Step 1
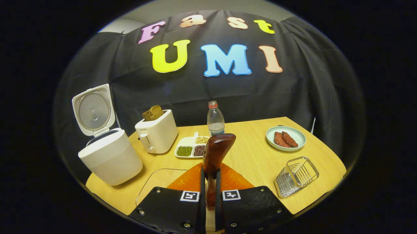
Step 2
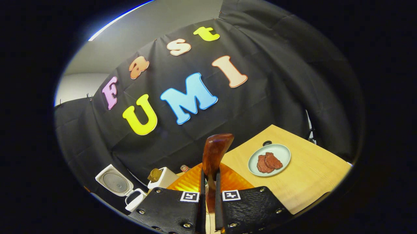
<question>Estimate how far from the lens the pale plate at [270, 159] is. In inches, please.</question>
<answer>The camera sees the pale plate at [270, 159] at a depth of 14.4 inches.</answer>
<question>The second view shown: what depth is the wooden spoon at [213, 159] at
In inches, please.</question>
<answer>The wooden spoon at [213, 159] sits 3.8 inches from the camera.</answer>
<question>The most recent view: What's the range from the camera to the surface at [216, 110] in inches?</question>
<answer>The surface at [216, 110] appears at a camera distance of 28.9 inches.</answer>
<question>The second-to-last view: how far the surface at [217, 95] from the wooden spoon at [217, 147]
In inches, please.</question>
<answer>The Euclidean distance from the surface at [217, 95] to the wooden spoon at [217, 147] measures 26.2 inches.</answer>
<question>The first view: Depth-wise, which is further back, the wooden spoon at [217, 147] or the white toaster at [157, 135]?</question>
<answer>Depth comparison of the wooden spoon at [217, 147] and the white toaster at [157, 135]: the farther is the white toaster.</answer>
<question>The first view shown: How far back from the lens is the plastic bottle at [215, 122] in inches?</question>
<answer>The plastic bottle at [215, 122] has a depth from the camera of 13.9 inches.</answer>
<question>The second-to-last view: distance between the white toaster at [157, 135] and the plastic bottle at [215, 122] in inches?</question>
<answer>The real-world distance between the white toaster at [157, 135] and the plastic bottle at [215, 122] is approximately 9.4 inches.</answer>
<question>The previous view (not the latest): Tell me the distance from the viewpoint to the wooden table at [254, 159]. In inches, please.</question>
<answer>The distance between the lens and the wooden table at [254, 159] is 13.0 inches.</answer>
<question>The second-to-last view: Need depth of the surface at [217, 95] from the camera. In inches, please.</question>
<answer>The camera's distance to the surface at [217, 95] comes out to 28.3 inches.</answer>
